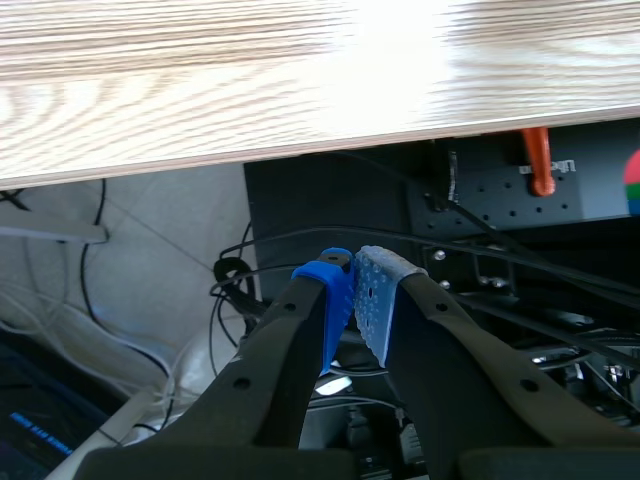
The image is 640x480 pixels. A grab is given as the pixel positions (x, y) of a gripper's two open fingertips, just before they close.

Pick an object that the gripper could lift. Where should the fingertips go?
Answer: [[385, 248], [390, 220]]

